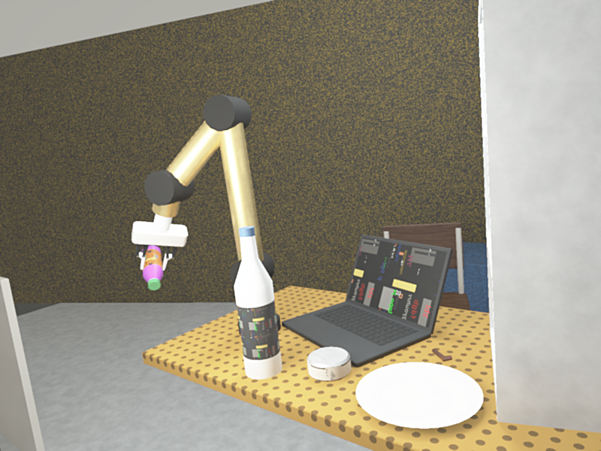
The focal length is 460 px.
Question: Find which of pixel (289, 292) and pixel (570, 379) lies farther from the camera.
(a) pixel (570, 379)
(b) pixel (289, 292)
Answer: (b)

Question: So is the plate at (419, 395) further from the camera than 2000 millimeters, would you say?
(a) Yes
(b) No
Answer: (b)

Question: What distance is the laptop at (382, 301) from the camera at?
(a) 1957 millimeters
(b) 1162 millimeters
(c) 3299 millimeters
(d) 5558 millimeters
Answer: (b)

